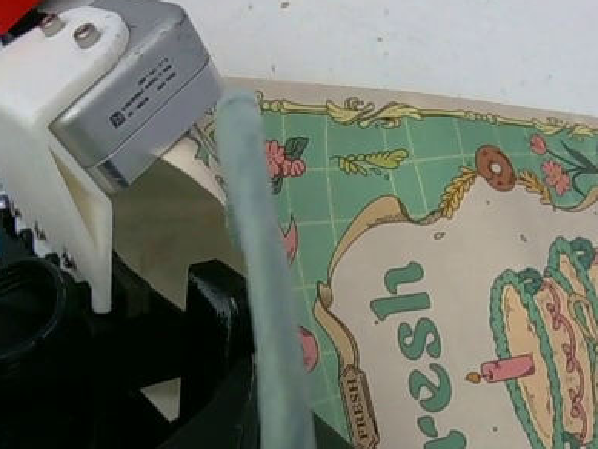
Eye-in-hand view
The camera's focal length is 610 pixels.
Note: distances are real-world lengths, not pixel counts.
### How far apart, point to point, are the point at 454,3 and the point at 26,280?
35.2 centimeters.

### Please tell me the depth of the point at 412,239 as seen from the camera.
20.9 centimeters.

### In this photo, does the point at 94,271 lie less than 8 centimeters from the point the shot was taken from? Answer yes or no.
No.

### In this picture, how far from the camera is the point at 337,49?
42.4 centimeters.

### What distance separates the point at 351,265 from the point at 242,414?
9.2 centimeters.

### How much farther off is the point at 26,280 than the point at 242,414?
6.5 centimeters.

